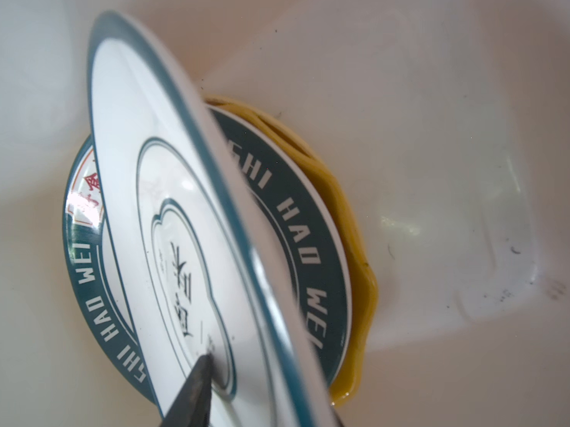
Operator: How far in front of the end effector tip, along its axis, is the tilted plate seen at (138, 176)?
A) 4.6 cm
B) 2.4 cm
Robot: A
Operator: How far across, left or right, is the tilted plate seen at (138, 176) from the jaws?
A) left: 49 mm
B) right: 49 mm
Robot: A
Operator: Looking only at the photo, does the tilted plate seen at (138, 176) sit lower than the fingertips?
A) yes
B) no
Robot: B
